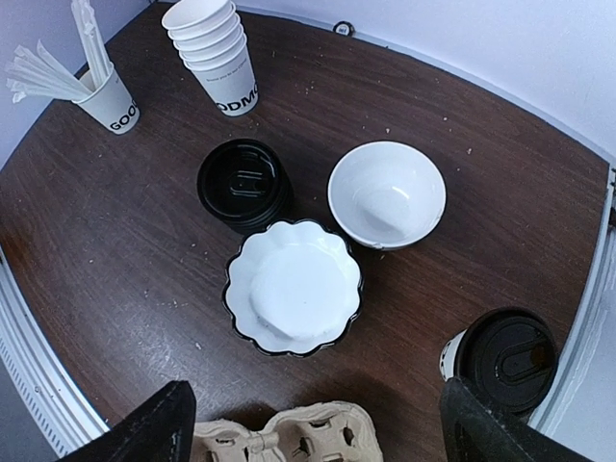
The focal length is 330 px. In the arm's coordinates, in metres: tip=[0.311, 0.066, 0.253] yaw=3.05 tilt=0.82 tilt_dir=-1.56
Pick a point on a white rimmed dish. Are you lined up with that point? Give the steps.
White rimmed dish: at (292, 300)
Where the gripper would land if it went straight down: (344, 373)
Error right in the image: about -0.052 m
Error up in the image: about 0.078 m
Image right, in the arm's axes = (cos(yaw), sin(yaw)) = (cos(3.05), sin(3.05)) = (-0.996, 0.091)
Image up, in the arm's axes = (-sin(yaw), cos(yaw)) = (-0.091, -0.996)
Move = error right * image right + error up * image up = -0.052 * (-0.996, 0.091) + 0.078 * (-0.091, -0.996) = (0.045, -0.082) m
New position = tip + move = (0.311, 0.066) + (0.045, -0.082) = (0.356, -0.016) m
Distance to move = sqrt(0.045^2 + (-0.082)^2) = 0.094 m
Lined up (within 0.02 m)? 0.094 >= 0.02, so no
